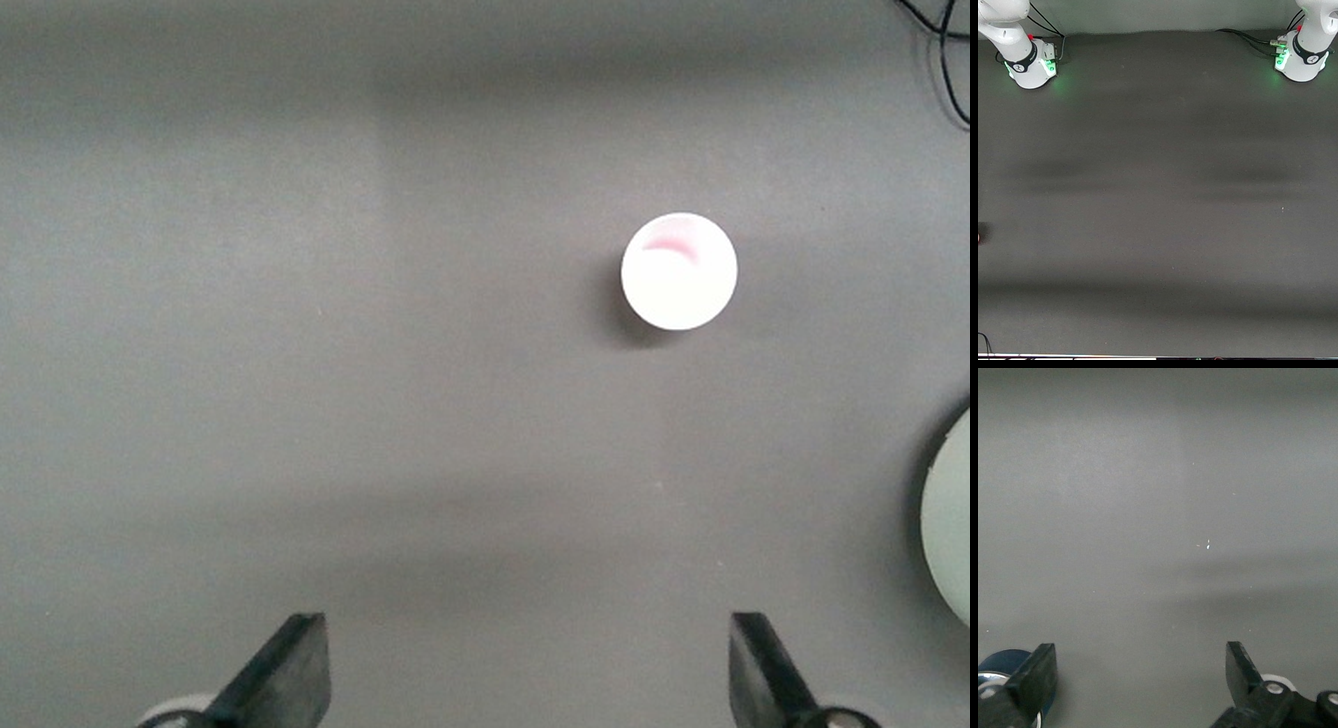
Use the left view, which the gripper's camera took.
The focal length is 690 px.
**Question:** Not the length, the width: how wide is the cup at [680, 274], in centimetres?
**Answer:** My estimate is 8.2 cm.

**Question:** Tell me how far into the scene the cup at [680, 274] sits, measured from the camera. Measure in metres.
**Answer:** Somewhere near 0.520 m.

